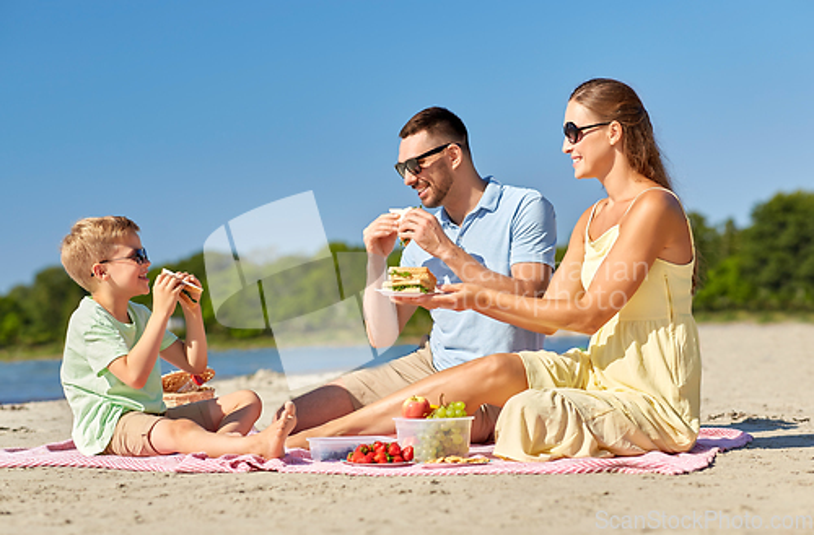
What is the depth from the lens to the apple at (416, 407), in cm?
409.4
